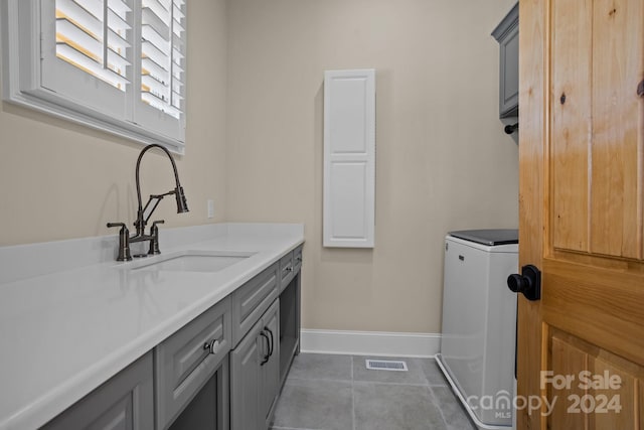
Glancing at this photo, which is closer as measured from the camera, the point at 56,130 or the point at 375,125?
the point at 56,130

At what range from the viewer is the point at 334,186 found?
219cm

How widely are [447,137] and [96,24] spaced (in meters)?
2.06

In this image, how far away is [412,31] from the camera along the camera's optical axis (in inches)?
86.7

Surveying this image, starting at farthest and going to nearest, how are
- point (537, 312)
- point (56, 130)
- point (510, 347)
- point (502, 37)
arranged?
point (502, 37) → point (510, 347) → point (56, 130) → point (537, 312)

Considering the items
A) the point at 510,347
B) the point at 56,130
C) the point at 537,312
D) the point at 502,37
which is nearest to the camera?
the point at 537,312

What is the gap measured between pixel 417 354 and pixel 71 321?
2.20 metres

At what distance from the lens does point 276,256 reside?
1339mm

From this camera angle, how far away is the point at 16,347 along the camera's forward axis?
17.8 inches

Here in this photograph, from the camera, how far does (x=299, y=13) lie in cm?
227

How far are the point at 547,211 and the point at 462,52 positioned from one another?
1.88 m

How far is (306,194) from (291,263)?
649 mm

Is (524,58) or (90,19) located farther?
(90,19)

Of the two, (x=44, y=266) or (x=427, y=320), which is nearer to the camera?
(x=44, y=266)

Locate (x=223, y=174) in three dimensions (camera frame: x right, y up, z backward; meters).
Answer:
(-0.76, 0.31, -2.31)

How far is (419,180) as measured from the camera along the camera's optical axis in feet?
7.28

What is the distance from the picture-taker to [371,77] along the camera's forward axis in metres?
2.12

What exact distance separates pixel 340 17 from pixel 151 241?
205 centimetres

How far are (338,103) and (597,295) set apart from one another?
1865 mm

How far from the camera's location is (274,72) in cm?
230

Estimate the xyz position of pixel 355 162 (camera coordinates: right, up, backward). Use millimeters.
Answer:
(243, 378, -2160)

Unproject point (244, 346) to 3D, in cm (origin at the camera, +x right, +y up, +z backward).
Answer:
(-26, -45, -102)

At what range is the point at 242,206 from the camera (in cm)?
235
